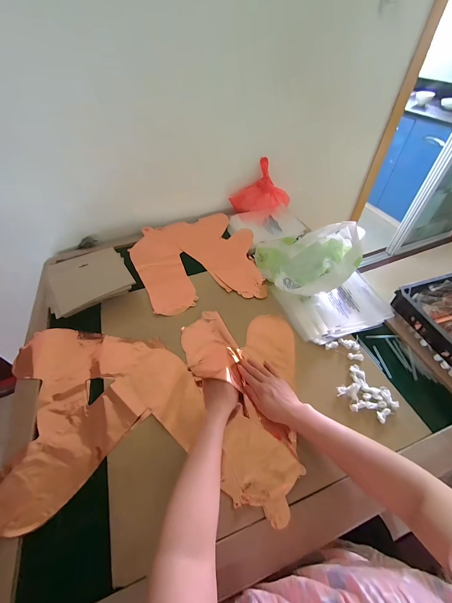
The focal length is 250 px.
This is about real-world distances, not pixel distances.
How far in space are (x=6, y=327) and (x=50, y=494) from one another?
0.97 metres

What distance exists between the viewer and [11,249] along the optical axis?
3.516 ft

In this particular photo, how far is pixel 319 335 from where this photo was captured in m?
0.60

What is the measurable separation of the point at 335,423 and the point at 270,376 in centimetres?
14.8

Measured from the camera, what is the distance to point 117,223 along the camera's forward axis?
0.90 m

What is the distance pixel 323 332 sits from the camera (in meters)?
0.61

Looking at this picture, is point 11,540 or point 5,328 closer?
point 11,540

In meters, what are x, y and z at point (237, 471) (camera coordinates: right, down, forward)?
(0.021, 0.310, 0.450)

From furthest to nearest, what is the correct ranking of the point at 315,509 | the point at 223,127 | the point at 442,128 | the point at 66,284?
1. the point at 442,128
2. the point at 223,127
3. the point at 66,284
4. the point at 315,509

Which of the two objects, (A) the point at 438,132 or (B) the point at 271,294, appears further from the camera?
(A) the point at 438,132

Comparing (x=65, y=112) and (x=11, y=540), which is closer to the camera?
(x=11, y=540)

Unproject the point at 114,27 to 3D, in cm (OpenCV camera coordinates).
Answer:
(-28.7, -70.5, 63.6)

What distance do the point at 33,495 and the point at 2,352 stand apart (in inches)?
34.44

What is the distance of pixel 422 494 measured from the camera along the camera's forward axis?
0.33 meters

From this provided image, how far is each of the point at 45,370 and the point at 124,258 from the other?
1.271 ft

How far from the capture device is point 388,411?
49.1cm

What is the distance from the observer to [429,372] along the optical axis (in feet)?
1.80

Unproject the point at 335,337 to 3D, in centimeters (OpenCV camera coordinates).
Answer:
(26.7, 8.8, 60.4)

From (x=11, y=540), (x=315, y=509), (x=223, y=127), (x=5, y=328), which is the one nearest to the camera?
(x=11, y=540)

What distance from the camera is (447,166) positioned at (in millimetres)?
1486

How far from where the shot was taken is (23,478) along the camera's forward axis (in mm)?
441

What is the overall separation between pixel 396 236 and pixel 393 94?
109.2 centimetres

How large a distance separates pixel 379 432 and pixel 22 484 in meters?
0.66
